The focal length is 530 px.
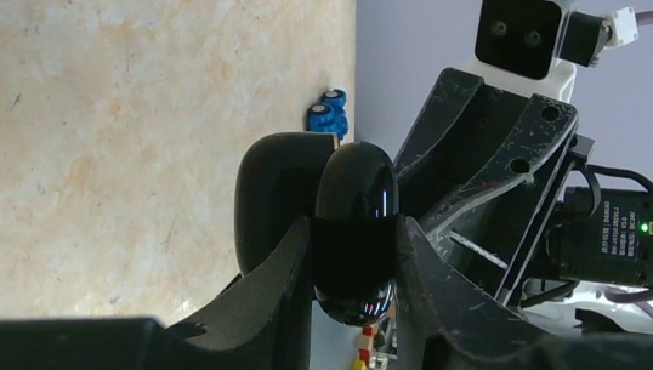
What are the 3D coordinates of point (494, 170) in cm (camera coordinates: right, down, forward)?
(6.8, -0.6, 20.9)

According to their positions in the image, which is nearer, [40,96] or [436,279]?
[436,279]

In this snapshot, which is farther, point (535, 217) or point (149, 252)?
point (149, 252)

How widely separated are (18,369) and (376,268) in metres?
0.109

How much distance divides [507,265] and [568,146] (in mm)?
62

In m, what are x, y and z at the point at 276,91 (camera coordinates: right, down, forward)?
(-0.054, -0.102, 0.570)

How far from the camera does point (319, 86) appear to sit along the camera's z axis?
0.689m

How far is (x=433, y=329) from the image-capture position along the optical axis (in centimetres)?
7.4

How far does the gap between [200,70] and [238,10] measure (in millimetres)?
80

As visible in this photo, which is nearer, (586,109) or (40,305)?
(40,305)

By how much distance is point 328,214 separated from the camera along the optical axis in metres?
0.137

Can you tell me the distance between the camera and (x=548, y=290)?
345 mm

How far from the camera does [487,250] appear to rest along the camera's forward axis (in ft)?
0.735

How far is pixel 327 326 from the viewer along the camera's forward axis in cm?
85.5

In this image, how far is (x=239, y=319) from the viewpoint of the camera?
0.080 m

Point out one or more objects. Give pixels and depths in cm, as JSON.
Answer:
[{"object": "case", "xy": [355, 235], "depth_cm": 13.6}]

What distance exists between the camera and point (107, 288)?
1.204ft

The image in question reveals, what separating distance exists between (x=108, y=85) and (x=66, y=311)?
0.143 m
